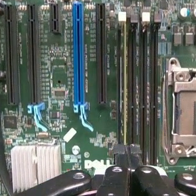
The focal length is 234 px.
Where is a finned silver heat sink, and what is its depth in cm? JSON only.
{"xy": [34, 166], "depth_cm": 21.9}
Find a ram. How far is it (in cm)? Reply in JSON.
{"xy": [124, 79], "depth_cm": 22.0}
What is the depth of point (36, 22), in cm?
21.0
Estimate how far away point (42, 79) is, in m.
0.220
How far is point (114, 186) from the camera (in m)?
0.090
